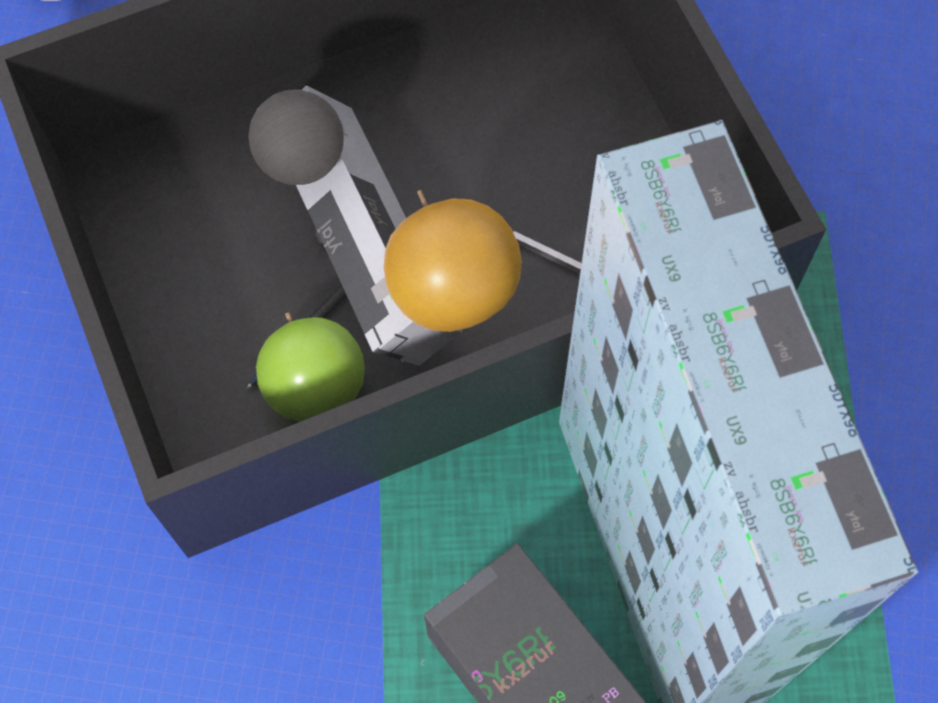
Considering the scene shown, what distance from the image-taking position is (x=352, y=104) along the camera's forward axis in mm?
1000

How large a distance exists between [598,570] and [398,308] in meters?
0.20

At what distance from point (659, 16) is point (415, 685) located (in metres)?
0.43

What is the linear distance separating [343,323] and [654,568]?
288 mm

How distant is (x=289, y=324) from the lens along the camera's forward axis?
2.897 ft

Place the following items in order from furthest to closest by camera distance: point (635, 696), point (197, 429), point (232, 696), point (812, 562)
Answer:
point (197, 429) > point (232, 696) > point (635, 696) > point (812, 562)

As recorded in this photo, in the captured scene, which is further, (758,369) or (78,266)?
(78,266)

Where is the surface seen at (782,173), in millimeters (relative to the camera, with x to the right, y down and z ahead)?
(178, -101, 846)

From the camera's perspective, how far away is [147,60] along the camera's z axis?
3.070ft

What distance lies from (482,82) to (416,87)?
0.04 meters

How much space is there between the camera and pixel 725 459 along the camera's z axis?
1.830ft

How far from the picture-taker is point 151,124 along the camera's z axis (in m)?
1.00

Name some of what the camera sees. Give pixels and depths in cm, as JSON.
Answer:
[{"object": "ball", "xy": [296, 137], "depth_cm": 86.8}]

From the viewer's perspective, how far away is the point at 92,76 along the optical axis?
36.49 inches

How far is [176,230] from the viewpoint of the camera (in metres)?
0.97

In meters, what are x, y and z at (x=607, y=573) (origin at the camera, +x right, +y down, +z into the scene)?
(0.082, 0.131, 0.884)

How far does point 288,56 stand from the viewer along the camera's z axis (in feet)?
3.26

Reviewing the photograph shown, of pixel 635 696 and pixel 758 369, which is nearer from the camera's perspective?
pixel 758 369
